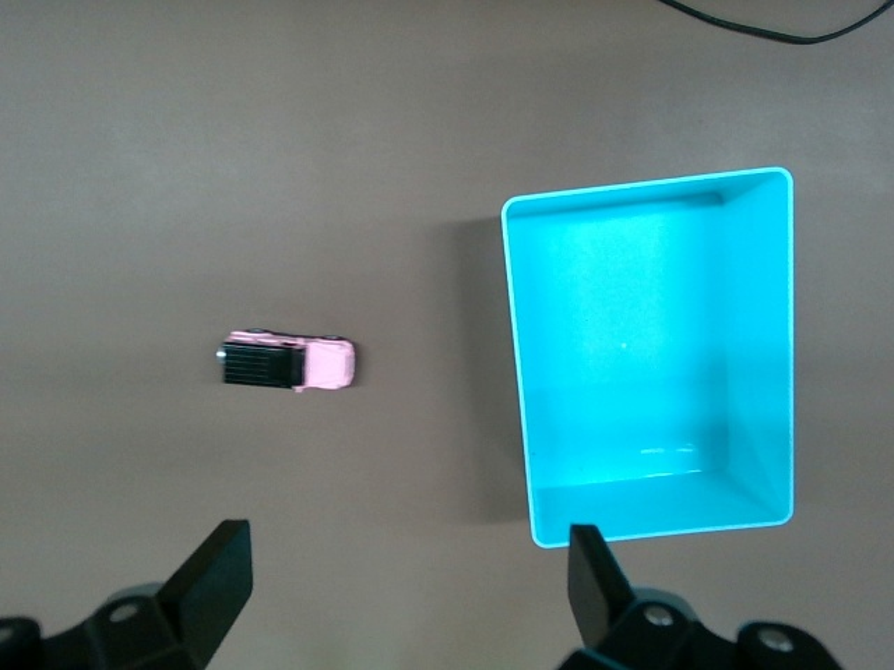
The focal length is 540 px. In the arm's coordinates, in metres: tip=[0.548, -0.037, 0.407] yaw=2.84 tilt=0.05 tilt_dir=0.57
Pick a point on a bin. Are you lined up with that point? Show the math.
Bin: at (643, 189)
Going straight down, the gripper lands at: (448, 335)
Offset right in the picture ~ 0.164 m
Offset up in the picture ~ 0.135 m
Picture right, in the arm's axes = (cos(yaw), sin(yaw)) = (cos(2.84), sin(2.84)) = (-0.955, 0.297)
Picture up, in the arm's axes = (-sin(yaw), cos(yaw)) = (-0.297, -0.955)
Move = offset right * picture right + offset up * picture up = 0.164 * (-0.955, 0.297) + 0.135 * (-0.297, -0.955) = (-0.197, -0.080) m
New position = tip + move = (0.548, -0.037) + (-0.197, -0.080) = (0.351, -0.117) m
Distance to move = sqrt((-0.197)**2 + (-0.080)**2) = 0.213 m
Lined up (within 0.02 m)? 0.213 >= 0.02, so no
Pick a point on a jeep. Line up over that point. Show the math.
Jeep: at (291, 363)
Going straight down, the gripper lands at: (448, 335)
Offset right in the picture ~ -0.159 m
Offset up in the picture ~ -0.023 m
Picture right, in the arm's axes = (cos(yaw), sin(yaw)) = (cos(2.84), sin(2.84)) = (-0.955, 0.297)
Picture up, in the arm's axes = (-sin(yaw), cos(yaw)) = (-0.297, -0.955)
Move = offset right * picture right + offset up * picture up = -0.159 * (-0.955, 0.297) + (-0.023) * (-0.297, -0.955) = (0.159, -0.025) m
New position = tip + move = (0.548, -0.037) + (0.159, -0.025) = (0.707, -0.062) m
Distance to move = sqrt(0.159**2 + (-0.025)**2) = 0.161 m
Already lined up (within 0.02 m)? 0.161 >= 0.02, so no
